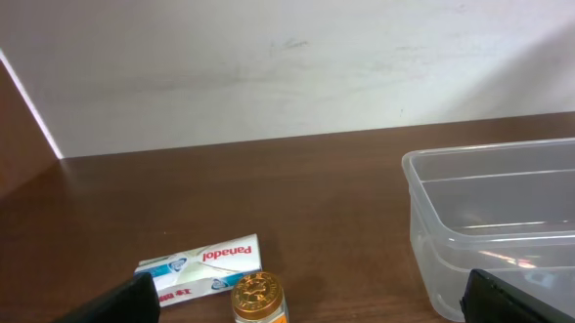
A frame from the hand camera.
The small gold-lidded jar and the container seen at (518,203), which one is more close to the robot fingers? small gold-lidded jar
